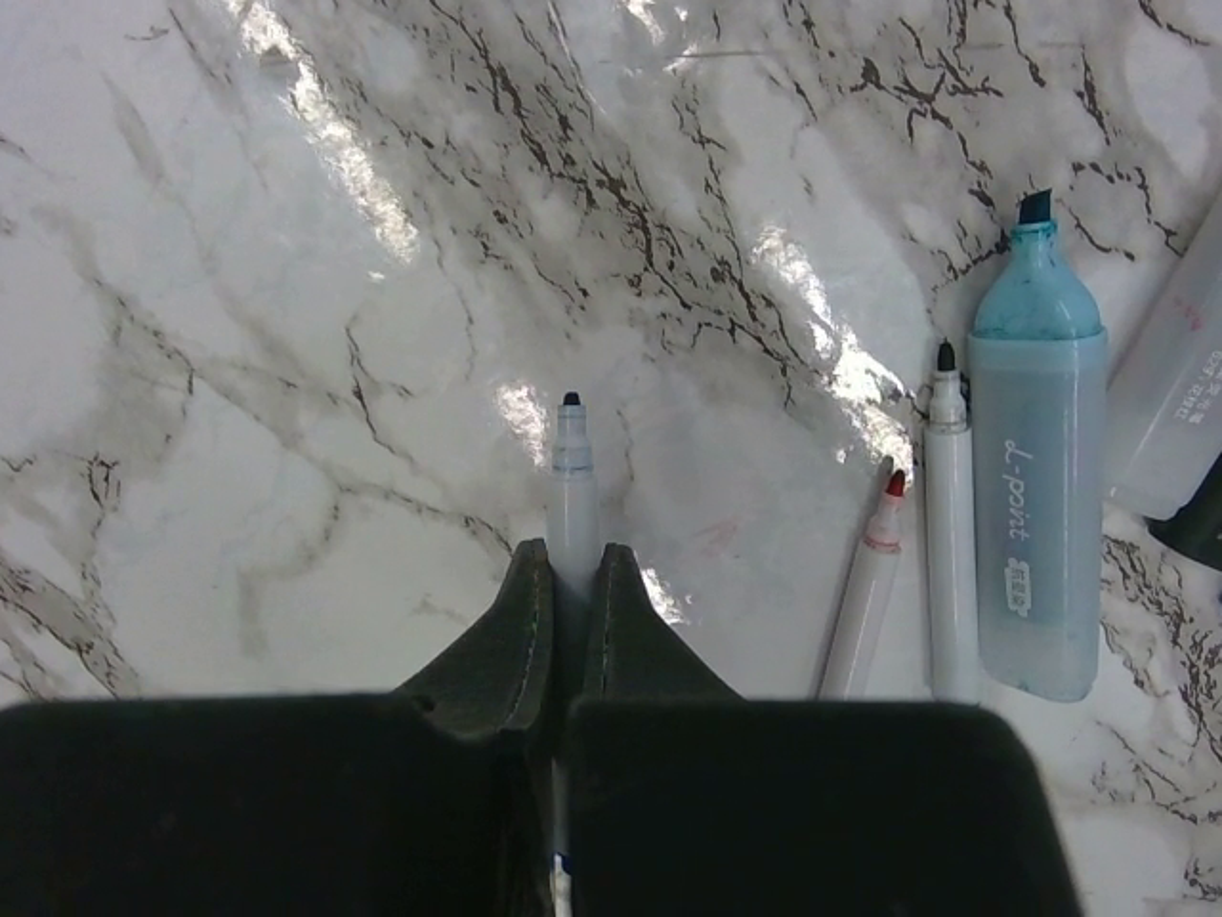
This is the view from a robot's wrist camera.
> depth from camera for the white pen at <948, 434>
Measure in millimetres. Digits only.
151
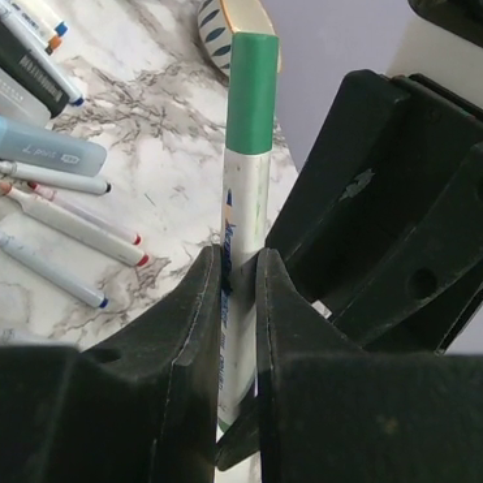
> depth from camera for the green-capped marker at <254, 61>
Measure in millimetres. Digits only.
124
